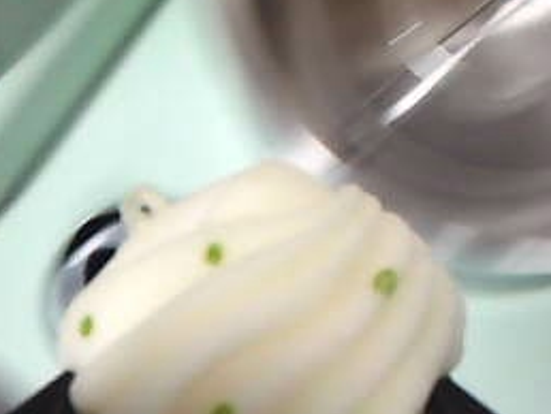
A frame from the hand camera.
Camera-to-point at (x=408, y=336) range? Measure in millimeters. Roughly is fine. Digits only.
116

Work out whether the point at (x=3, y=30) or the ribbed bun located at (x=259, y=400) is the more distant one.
point at (x=3, y=30)

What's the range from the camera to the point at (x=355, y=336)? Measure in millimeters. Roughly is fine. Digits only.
115

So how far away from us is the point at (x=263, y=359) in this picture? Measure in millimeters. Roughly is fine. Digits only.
113

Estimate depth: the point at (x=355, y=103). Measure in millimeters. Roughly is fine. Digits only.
250

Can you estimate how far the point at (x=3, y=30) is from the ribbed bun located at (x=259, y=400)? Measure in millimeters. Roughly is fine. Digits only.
179

